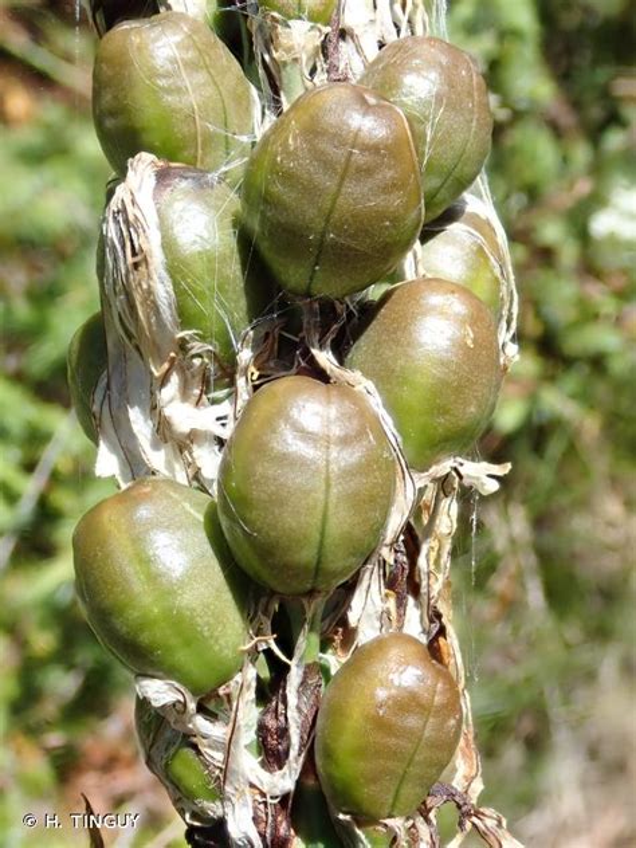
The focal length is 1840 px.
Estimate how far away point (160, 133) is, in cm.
12.0
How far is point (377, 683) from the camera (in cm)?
11.2
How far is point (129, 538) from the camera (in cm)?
11.3
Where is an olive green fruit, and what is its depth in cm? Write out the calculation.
Pixel: (161, 585)
Opposite edges: (118, 494), (212, 687)
Apparent size = sqrt((212 - 118)^2 + (687 - 494)^2) = 215 px
Physical size: about 1.3 cm
Distance = focal length * physical size / apparent size = 1840 * 1.3 / 215 = 11.1 cm
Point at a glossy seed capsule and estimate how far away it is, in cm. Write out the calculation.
Pixel: (209, 260)
Opposite edges: (180, 167), (231, 379)
Apparent size = sqrt((231 - 180)^2 + (379 - 167)^2) = 218 px
Physical size: about 1.4 cm
Distance = focal length * physical size / apparent size = 1840 * 1.4 / 218 = 11.8 cm
